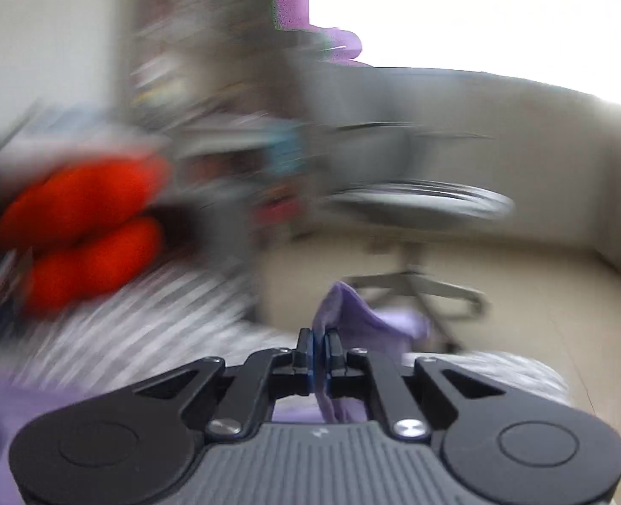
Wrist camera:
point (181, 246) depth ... 0.628 m
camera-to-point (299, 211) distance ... 1.996 m
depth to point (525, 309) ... 1.058 m
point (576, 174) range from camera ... 1.375 m
